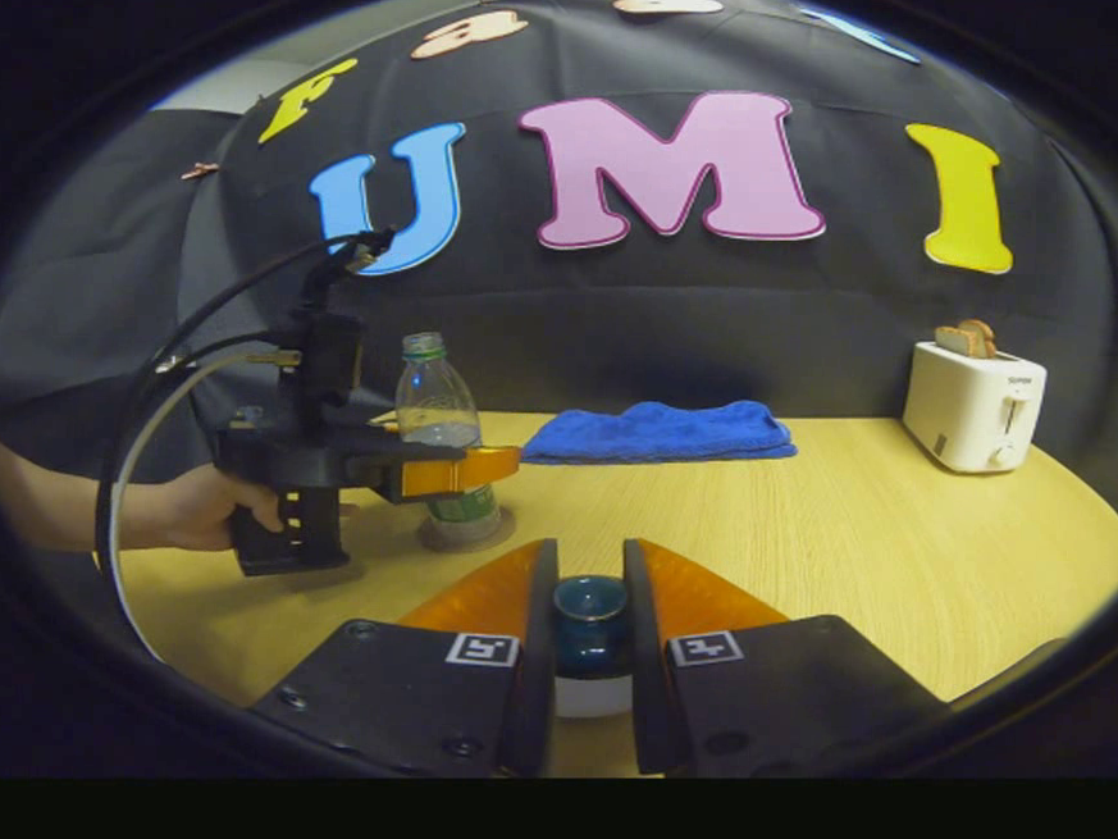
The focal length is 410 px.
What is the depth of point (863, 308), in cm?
46.9
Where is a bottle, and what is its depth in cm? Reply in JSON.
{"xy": [434, 397], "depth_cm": 31.6}
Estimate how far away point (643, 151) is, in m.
0.460
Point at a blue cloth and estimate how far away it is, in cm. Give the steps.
Location: (656, 433)
Opposite edges: (535, 435), (786, 428)
Span in pixels = sqrt((786 - 535)**2 + (435 - 428)**2) = 251 px
Actual span ~ 35.2 cm
Distance = focal length * actual span / span in pixels = 410 * 35.2 / 251 = 57.5 cm
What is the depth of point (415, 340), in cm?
31.8
